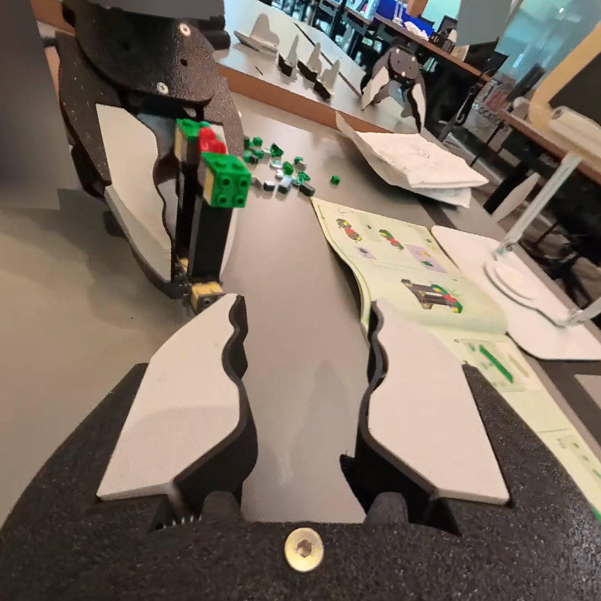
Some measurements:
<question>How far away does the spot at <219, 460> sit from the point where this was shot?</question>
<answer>65 mm</answer>
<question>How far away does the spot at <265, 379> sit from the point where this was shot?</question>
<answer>195 mm</answer>
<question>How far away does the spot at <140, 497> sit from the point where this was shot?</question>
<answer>58 mm</answer>
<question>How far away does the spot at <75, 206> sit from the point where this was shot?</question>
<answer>244 mm</answer>
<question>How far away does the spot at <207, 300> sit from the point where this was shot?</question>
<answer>179 mm</answer>
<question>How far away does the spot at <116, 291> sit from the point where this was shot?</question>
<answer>203 mm</answer>
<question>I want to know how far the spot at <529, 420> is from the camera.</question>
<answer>250 mm</answer>
